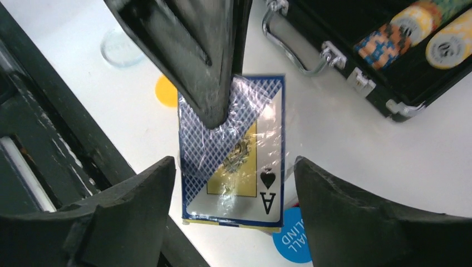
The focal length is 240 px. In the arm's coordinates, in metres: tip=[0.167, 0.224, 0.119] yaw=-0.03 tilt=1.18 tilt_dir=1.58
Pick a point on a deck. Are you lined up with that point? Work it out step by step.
Deck: at (234, 189)
Going straight down, the gripper lands at: (235, 160)
Error right in the picture ≈ 0.000 m
Error up in the picture ≈ -0.017 m
Picture right, in the arm's axes = (cos(yaw), sin(yaw)) = (cos(-0.03), sin(-0.03)) = (1.000, -0.030)
Picture up, in the arm's axes = (-sin(yaw), cos(yaw)) = (0.030, 1.000)
Move = error right × picture right + error up × picture up = 0.000 × (1.000, -0.030) + (-0.017) × (0.030, 1.000) = (-0.001, -0.017) m
Target = tip + move = (0.167, 0.224) + (-0.001, -0.017) = (0.166, 0.207) m
Distance to move = √((-0.001)² + (-0.017)²) = 0.017 m
Lined up (within 0.02 m)? 0.017 < 0.02, so yes
